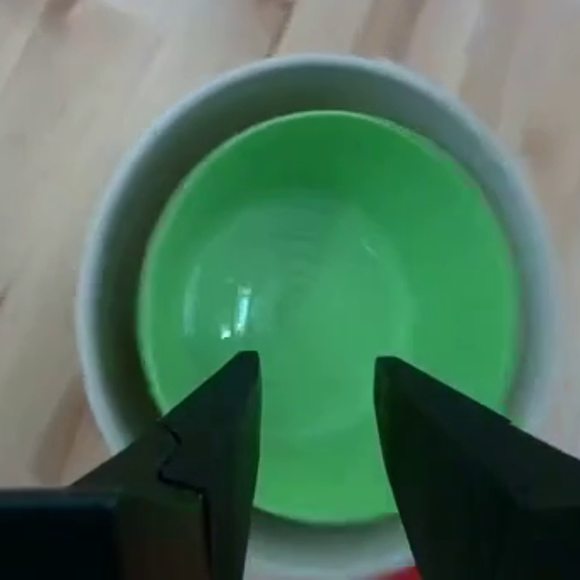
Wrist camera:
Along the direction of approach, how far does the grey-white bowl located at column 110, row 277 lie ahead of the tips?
Approx. 3.8cm.

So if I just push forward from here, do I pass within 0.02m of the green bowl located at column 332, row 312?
nope

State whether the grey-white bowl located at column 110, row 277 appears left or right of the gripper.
Left, I think.

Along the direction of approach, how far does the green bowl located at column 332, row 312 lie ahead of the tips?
I'd say 9.7cm.

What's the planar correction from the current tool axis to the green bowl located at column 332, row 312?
It's 1.4cm right and 2.8cm down in the gripper's frame.

